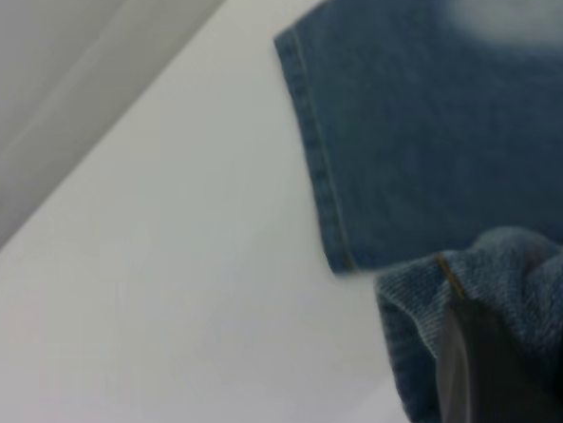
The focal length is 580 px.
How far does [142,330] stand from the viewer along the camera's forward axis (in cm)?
42.3

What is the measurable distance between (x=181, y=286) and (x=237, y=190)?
0.080m

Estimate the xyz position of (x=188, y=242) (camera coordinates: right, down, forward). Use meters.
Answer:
(-0.068, 0.023, 0.429)

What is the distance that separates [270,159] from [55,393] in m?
0.238

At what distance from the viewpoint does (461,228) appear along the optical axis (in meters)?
0.333

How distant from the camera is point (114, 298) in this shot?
44.3 centimetres

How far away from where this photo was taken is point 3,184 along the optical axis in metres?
0.536

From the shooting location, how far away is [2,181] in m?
0.534

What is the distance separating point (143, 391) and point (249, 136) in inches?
7.73

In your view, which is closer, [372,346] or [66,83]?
[372,346]

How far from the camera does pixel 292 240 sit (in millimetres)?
393

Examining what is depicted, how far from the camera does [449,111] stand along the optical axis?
357mm

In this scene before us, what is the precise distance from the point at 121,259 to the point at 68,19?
19.7 cm

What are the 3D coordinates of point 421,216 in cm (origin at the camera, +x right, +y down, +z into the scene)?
(8.3, 0.3, 34.6)

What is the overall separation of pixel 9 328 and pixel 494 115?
40.2 cm

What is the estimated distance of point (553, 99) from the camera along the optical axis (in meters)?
0.330

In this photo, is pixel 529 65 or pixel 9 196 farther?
pixel 9 196

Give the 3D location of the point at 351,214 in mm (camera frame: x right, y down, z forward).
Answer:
(45, 2, 368)

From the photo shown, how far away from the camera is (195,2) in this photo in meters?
0.502

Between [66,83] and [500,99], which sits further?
[66,83]

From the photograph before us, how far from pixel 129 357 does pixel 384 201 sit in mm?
214
